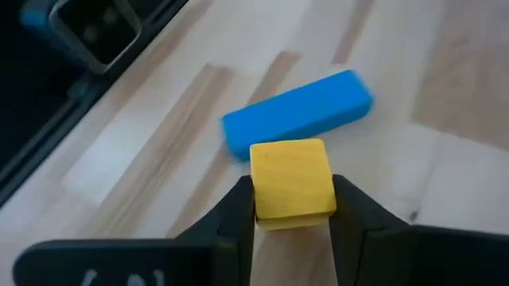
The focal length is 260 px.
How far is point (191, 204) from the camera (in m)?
0.13
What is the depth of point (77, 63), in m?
0.17
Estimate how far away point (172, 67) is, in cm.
17.6
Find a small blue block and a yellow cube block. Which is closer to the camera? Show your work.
Small blue block: at (322, 106), depth ≈ 12.9 cm
Yellow cube block: at (290, 169), depth ≈ 9.6 cm
Depths: 9.6 < 12.9
Closer to the camera: yellow cube block
